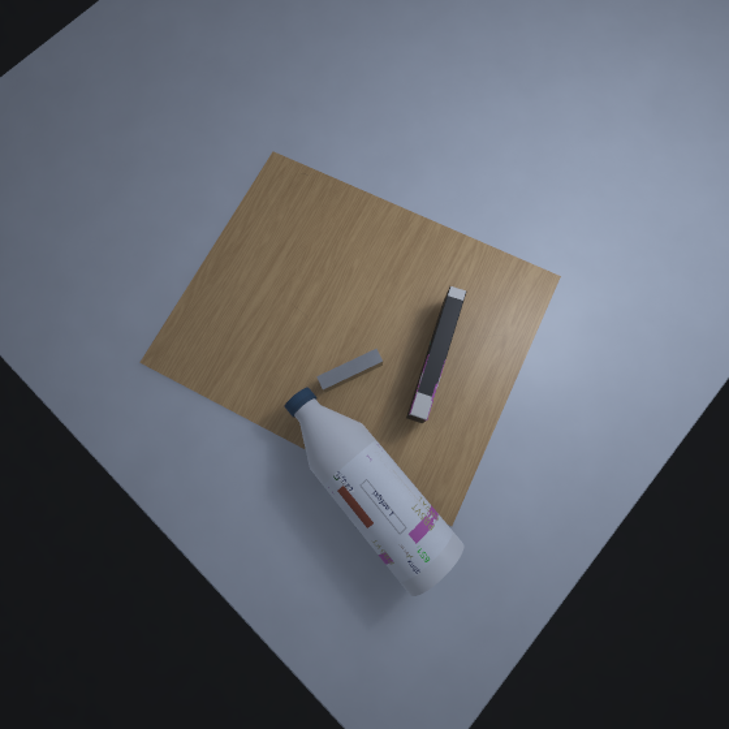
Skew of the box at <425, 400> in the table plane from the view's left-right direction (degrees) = 71
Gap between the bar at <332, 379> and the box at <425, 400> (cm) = 4.1
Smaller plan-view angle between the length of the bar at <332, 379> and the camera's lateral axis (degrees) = 26
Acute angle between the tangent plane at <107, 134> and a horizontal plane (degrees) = 0
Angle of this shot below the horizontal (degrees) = 78
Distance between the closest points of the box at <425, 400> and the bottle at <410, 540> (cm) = 3.9
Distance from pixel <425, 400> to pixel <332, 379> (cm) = 9.7
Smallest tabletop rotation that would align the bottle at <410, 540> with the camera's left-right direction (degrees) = 50
